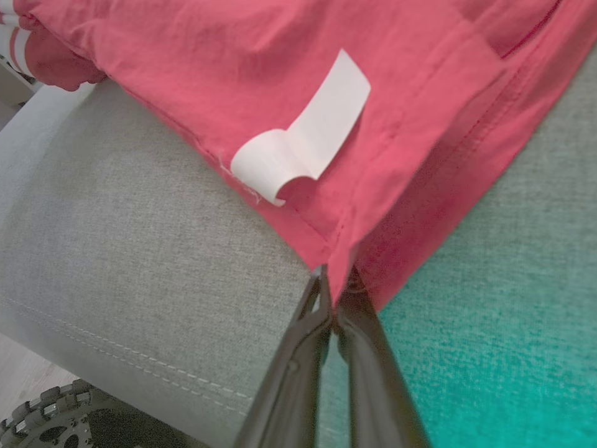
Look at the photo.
camera distance: the white label at (306, 137) less than the garment at (244, 62)? Reply YES or NO.
=> YES
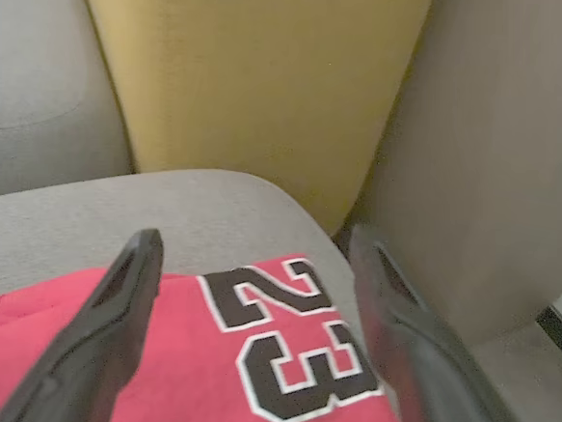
camera distance: the jersey at (210, 417) less than the spot at (62, 67)? Reply YES or NO.
=> YES
